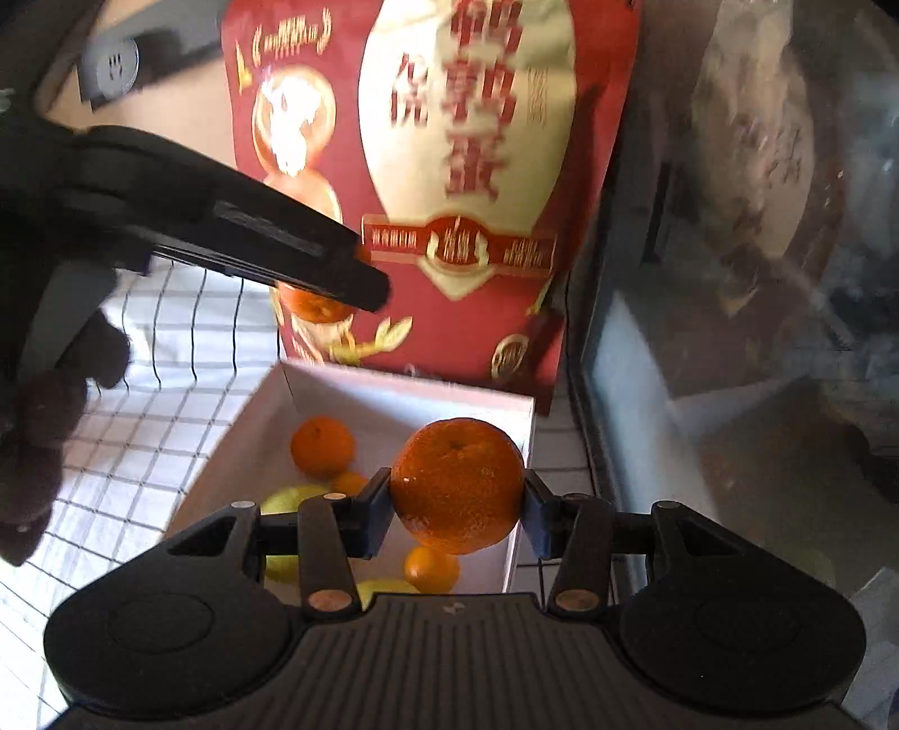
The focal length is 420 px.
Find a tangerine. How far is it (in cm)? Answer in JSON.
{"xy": [323, 445], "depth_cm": 28.3}
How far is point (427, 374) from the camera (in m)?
0.303
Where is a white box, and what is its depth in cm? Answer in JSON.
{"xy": [382, 409], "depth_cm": 30.4}
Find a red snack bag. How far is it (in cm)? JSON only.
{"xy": [454, 132], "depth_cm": 19.8}
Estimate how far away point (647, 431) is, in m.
0.218
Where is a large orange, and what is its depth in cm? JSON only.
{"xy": [457, 477], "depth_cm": 11.4}
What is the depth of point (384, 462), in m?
0.312
